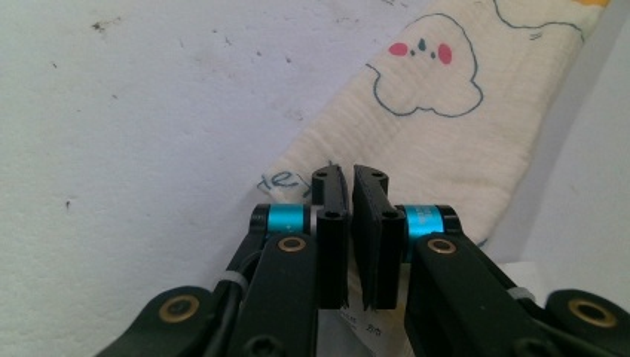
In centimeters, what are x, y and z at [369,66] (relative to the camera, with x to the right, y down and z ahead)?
(2.4, -4.7, 13.6)

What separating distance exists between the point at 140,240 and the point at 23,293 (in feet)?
0.111

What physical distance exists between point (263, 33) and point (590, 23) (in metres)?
0.181

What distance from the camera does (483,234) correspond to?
0.112 metres

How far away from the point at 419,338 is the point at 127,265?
8.9 centimetres

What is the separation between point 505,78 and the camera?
15.8cm

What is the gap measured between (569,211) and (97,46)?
0.213 meters

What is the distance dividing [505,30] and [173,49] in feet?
0.569

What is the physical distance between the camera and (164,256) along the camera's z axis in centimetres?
10.4

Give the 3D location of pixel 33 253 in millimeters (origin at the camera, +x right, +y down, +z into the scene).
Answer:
(-88, 24, 100)

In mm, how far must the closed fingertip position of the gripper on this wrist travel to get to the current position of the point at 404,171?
23

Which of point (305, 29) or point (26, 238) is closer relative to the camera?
point (26, 238)

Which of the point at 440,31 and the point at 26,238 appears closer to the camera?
the point at 26,238

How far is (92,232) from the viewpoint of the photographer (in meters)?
0.105

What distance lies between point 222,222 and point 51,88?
0.306 ft

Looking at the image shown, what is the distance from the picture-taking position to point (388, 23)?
17.5 centimetres

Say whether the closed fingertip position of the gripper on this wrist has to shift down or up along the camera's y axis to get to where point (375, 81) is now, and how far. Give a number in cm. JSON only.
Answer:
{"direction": "up", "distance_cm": 4.6}

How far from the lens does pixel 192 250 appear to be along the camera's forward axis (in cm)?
10.6

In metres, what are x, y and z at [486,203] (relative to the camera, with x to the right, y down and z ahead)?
(0.060, 0.009, 0.111)

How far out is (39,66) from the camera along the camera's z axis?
0.441 feet

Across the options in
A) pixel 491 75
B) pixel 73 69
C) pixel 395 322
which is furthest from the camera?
pixel 491 75

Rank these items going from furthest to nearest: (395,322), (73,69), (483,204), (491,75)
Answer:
1. (491,75)
2. (73,69)
3. (483,204)
4. (395,322)

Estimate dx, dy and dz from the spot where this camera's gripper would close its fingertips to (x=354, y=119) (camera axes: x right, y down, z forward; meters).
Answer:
(0.004, -0.028, 0.006)

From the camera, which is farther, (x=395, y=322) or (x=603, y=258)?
(x=603, y=258)

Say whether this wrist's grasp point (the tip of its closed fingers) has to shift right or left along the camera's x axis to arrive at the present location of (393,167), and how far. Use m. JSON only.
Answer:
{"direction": "right", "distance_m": 0.018}

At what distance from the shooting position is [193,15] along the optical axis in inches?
6.23

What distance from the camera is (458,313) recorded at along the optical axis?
0.053 meters
